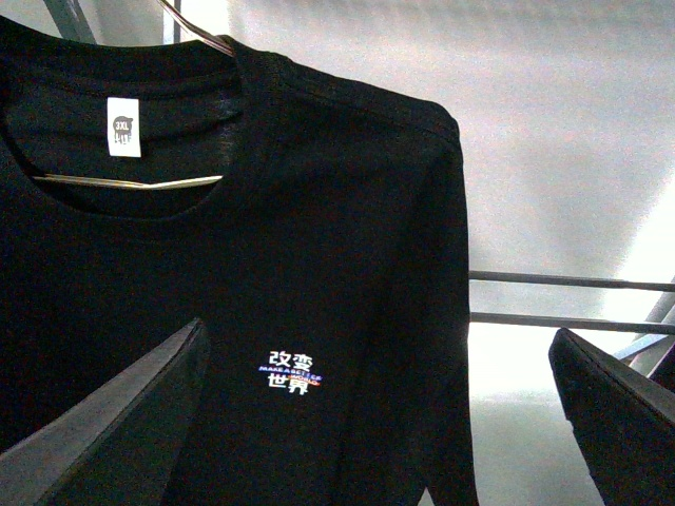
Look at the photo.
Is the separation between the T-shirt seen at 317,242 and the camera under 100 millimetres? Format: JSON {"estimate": false}
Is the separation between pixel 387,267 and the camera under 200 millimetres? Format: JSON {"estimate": false}
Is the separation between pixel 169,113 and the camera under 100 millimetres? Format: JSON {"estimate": false}
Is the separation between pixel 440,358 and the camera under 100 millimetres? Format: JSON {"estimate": false}
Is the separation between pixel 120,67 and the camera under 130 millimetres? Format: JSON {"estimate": false}
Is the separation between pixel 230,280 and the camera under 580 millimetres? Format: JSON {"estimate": true}
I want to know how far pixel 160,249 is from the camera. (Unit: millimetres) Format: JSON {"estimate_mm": 273}
